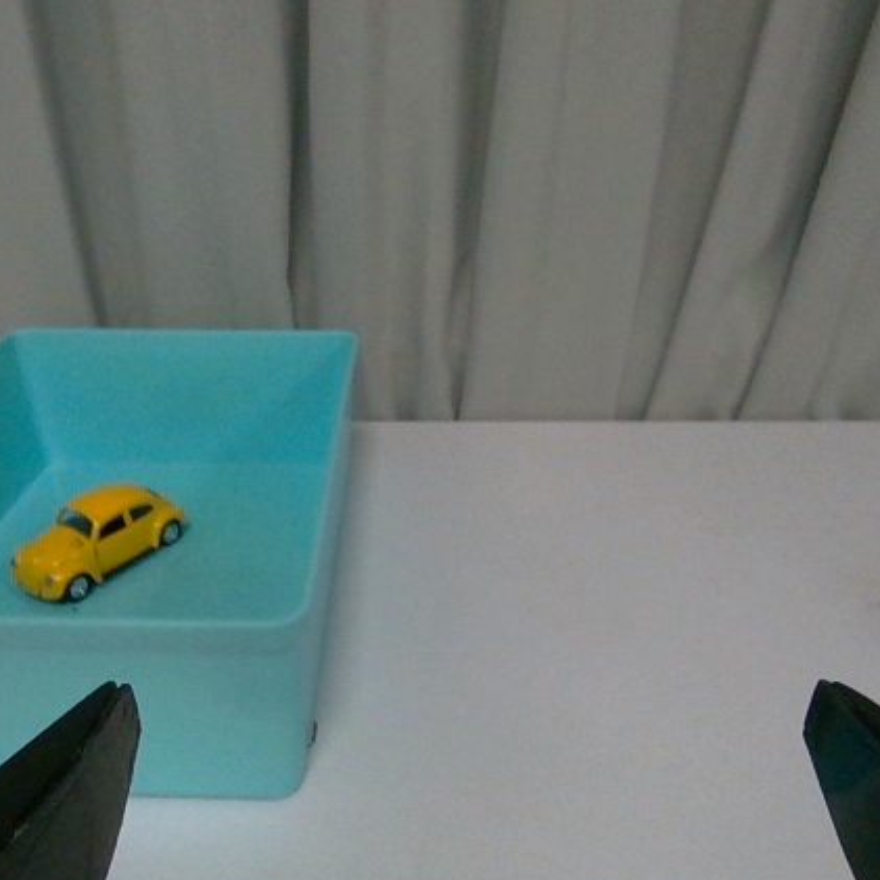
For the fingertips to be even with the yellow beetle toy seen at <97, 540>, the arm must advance 32.3 cm.
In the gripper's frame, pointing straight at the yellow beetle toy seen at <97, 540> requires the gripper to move down.
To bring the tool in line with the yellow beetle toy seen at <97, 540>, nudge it left.
